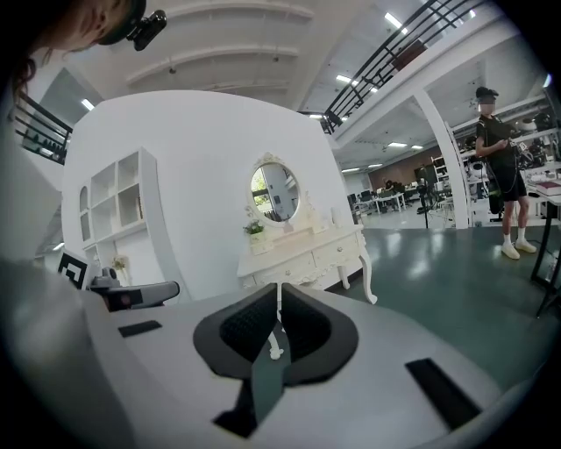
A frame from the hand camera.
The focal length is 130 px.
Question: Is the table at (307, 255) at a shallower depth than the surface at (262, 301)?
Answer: no

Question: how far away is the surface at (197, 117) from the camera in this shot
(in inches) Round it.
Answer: approx. 40 inches

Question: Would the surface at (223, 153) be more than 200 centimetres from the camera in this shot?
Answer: no

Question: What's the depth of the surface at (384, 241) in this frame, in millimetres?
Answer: approx. 2316 millimetres

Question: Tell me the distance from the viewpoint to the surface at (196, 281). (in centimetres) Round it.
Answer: approx. 98 centimetres

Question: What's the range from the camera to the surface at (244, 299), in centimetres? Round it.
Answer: approx. 8 centimetres

